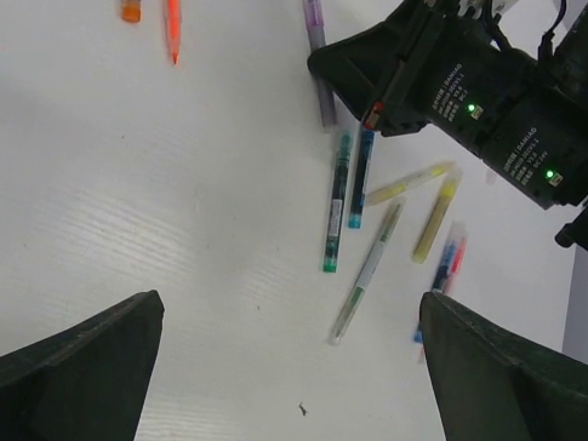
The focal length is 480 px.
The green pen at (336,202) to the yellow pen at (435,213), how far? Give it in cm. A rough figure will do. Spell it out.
Fifteen centimetres
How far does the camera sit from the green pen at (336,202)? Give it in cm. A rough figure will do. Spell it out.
Thirty-eight centimetres
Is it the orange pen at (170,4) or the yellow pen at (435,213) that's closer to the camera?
The orange pen
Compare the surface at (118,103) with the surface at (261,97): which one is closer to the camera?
The surface at (118,103)
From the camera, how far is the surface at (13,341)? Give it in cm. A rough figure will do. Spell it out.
Twenty-three centimetres
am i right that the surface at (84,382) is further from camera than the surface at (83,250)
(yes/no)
No
